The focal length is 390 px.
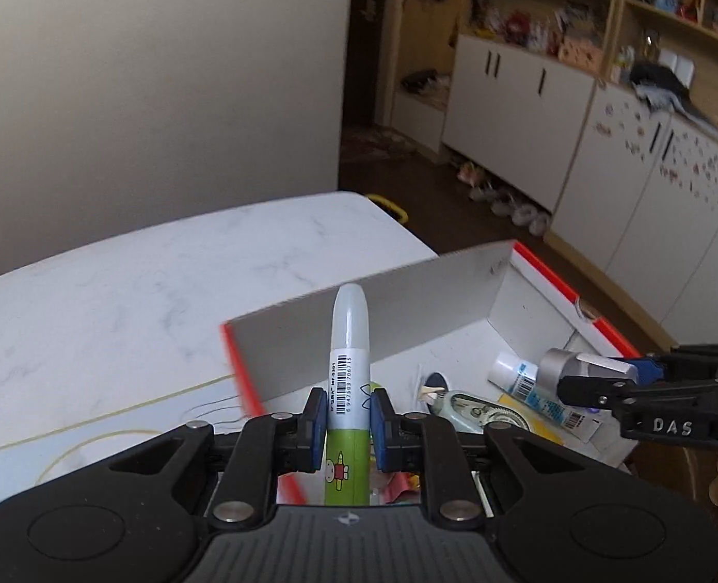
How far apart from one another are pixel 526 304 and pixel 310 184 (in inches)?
43.31

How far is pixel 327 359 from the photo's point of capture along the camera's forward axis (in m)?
0.318

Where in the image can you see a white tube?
(531,386)

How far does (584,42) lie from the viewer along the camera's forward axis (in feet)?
4.709

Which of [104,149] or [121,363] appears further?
[104,149]

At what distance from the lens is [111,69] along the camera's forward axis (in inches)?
29.47

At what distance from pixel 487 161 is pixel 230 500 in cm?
241.5

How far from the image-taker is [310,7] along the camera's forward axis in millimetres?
912

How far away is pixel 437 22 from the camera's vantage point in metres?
2.320

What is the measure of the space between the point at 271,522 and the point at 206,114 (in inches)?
45.91

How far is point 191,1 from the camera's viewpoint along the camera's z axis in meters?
0.742

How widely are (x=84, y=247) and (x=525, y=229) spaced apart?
2107 mm

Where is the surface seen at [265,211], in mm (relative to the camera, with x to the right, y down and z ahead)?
(-136, -116, 543)

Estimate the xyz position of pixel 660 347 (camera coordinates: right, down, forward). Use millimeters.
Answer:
(1457, 252, 1431)

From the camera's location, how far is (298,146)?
1.206 m

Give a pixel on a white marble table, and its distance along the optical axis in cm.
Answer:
(119, 291), 39.6 cm

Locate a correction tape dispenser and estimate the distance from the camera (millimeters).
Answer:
[475,407], 270 millimeters

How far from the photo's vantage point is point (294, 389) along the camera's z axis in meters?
0.323

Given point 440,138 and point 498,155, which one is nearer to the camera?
point 498,155

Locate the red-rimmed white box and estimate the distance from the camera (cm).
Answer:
(548, 276), 31.8 cm

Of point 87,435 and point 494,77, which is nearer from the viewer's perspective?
point 87,435

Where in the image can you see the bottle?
(571, 368)
